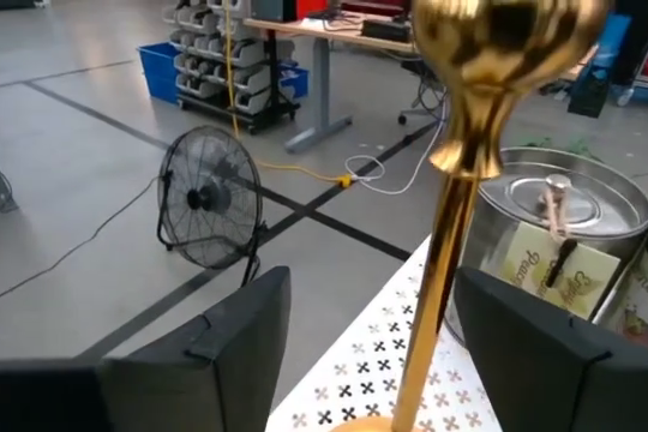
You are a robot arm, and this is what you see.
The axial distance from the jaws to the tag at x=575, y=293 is 3 cm.
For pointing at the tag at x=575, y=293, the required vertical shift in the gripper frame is down.
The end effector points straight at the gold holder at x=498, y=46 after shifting 1 cm right and 6 cm up.
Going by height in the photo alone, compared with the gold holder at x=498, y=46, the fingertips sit lower.
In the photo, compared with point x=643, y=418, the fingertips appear higher.
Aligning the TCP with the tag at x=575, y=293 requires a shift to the right.
